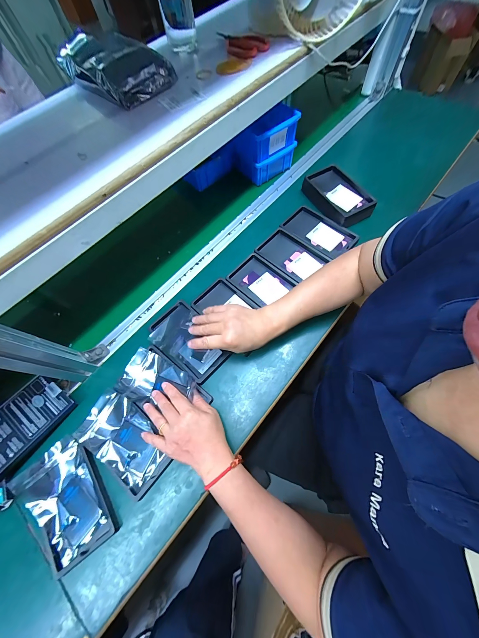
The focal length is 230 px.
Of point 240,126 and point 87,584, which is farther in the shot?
point 240,126

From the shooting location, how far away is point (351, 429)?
262 millimetres

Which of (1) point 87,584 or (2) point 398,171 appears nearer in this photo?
(1) point 87,584

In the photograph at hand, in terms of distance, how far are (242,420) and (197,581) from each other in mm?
553

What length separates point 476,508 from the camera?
0.432ft

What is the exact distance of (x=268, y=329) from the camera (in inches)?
14.77

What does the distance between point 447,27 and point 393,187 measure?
1.87m

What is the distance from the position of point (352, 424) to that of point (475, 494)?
0.13m

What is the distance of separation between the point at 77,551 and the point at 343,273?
23.01 inches

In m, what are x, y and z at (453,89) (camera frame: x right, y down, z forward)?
(1.650, -1.775, 1.755)

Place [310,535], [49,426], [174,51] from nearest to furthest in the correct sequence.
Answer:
[310,535] → [49,426] → [174,51]

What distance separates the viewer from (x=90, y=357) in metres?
0.43

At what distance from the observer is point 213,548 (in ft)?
2.28

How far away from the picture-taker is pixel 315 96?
0.65 meters

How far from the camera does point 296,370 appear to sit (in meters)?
0.41

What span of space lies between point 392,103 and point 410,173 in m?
0.23

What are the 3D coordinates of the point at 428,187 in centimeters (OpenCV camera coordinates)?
(65.5, -45.5, 78.6)

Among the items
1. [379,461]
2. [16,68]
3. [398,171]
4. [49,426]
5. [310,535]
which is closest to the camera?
[379,461]

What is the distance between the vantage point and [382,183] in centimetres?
74.7

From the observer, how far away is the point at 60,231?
0.30 metres

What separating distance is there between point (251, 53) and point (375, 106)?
1.760 feet

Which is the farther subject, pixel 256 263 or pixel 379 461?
pixel 256 263

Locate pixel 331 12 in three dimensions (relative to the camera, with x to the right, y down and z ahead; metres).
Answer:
(0.169, -0.564, 0.417)
